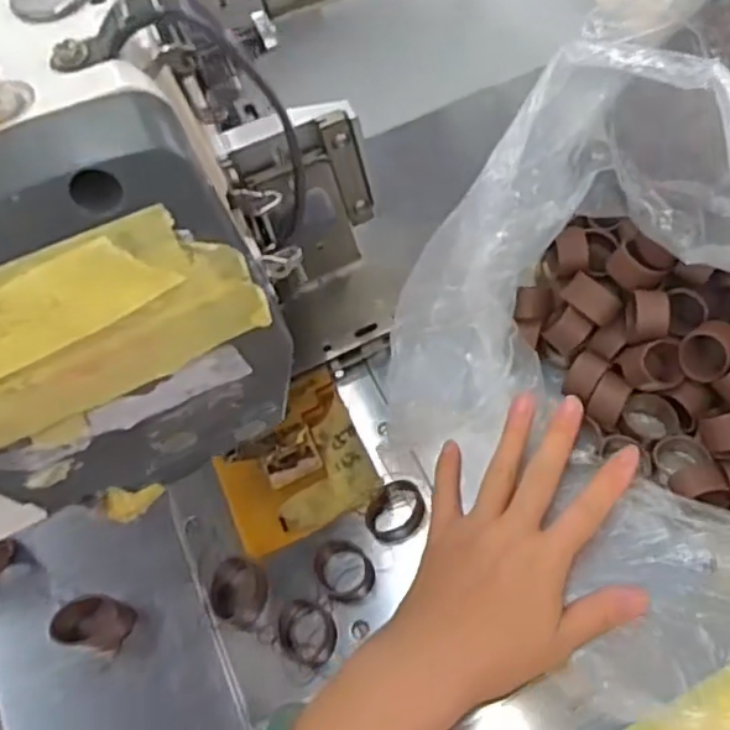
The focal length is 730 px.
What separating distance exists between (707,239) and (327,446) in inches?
9.26

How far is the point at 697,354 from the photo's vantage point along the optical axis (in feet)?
1.195

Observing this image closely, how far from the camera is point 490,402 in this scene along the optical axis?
41.2 cm

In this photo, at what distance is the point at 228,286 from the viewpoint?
0.236 metres

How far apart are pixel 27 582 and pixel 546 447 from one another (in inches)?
11.09

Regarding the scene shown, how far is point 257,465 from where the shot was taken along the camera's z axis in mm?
428

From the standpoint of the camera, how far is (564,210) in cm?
36.6

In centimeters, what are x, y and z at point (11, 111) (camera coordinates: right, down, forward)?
(-8.7, -6.5, 21.1)

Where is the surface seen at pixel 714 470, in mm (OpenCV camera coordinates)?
(182, 55, 349)

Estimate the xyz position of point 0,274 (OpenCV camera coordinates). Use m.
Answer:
(-0.089, -0.023, 0.209)

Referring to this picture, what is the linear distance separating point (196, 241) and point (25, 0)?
0.084 metres

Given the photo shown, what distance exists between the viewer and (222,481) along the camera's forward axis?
0.429m

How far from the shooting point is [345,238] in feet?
1.451

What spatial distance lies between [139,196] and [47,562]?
29.2 centimetres

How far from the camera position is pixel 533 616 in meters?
0.328

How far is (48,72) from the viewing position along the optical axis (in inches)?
8.57
